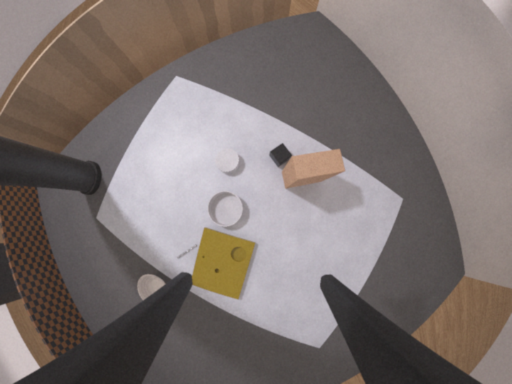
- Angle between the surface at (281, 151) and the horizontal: 0°
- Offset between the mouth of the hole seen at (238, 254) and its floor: 0.7 centimeters
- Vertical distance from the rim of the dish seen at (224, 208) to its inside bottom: 1.9 centimeters
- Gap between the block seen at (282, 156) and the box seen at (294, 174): 1.2 centimeters
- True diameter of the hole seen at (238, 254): 3.1 centimeters
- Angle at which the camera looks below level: 85°
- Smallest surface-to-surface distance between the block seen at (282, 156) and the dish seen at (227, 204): 10.0 centimeters
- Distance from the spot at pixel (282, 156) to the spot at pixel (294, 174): 9.8 centimeters
